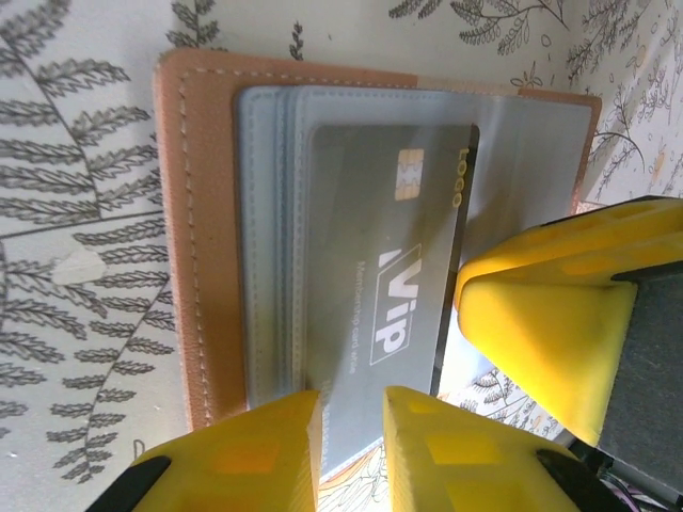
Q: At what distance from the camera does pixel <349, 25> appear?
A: About 0.084 meters.
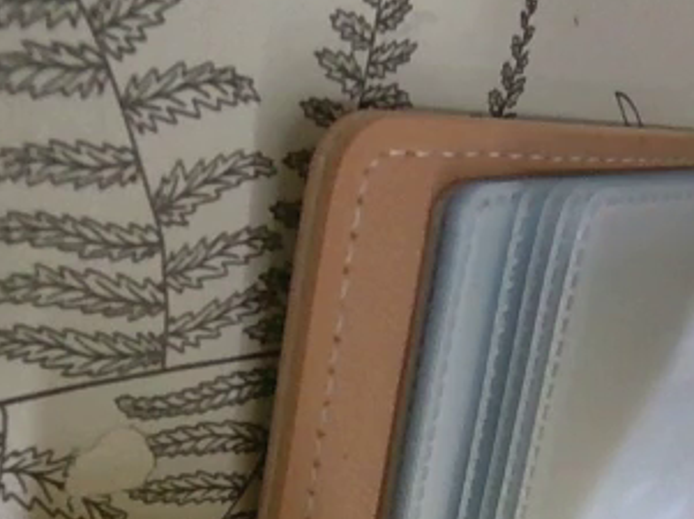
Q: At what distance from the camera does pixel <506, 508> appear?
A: About 0.092 meters.
